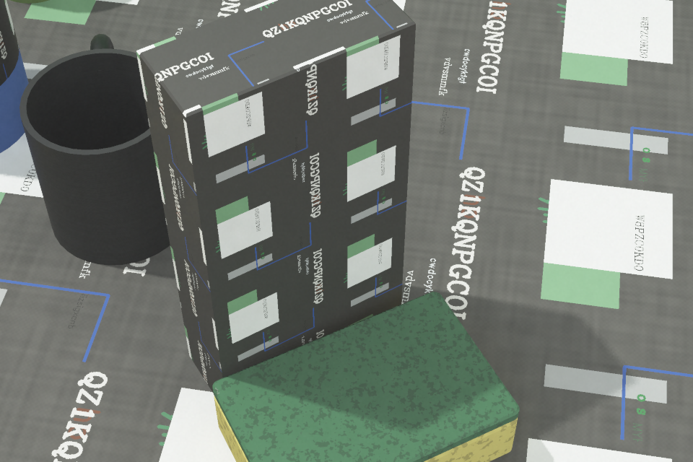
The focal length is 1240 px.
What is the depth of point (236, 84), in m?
0.411
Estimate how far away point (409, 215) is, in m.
0.619
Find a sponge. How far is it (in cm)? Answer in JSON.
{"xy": [372, 395], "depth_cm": 51.1}
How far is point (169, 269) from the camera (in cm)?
59.7
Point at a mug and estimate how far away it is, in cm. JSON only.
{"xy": [101, 184], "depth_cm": 55.5}
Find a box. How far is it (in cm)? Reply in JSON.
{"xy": [282, 172], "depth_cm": 44.8}
